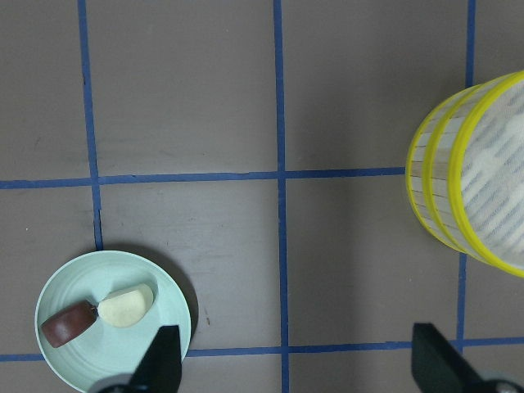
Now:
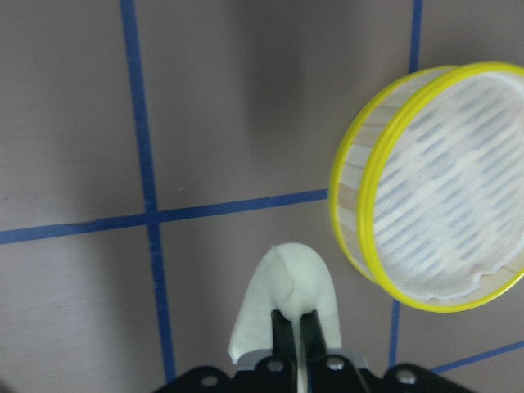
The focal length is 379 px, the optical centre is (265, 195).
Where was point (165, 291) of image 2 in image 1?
[284, 226]
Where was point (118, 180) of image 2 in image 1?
[264, 149]
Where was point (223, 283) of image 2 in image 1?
[323, 227]
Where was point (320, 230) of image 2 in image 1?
[396, 197]
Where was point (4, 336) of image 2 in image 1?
[188, 239]
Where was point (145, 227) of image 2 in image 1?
[276, 180]
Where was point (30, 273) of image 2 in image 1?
[208, 201]
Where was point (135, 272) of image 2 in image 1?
[267, 210]
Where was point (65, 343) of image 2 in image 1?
[220, 251]
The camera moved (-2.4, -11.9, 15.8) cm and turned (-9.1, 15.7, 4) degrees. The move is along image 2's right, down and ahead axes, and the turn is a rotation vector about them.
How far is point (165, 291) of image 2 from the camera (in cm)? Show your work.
Match in image 1: (284, 226)
Lens distortion: small
With the camera's turn undone = (284, 226) rotated by (9.1, -15.7, -4) degrees = (179, 168)
Disparity in y = 168 - 291 = -123 px
Pixels from centre = 168 - 195 = -27 px
Depth = (focal length × move down - pixels from centre × move ahead) / disparity = (379 × (-11.9) - (-27) × 15.8) / (-123) = (-4510.1 - (-426.6)) / (-123) = -4083.5 / (-123) = 33.2 cm
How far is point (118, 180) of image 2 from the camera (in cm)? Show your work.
Match in image 1: (264, 149)
Lens distortion: small
With the camera's turn undone = (264, 149) rotated by (9.1, -15.7, -4) degrees = (150, 87)
Disparity in y = 87 - 180 = -93 px
Pixels from centre = 87 - 195 = -108 px
Depth = (focal length × move down - pixels from centre × move ahead) / disparity = (379 × (-11.9) - (-108) × 15.8) / (-93) = (-4510.1 - (-1706.4)) / (-93) = -2803.7 / (-93) = 30.1 cm
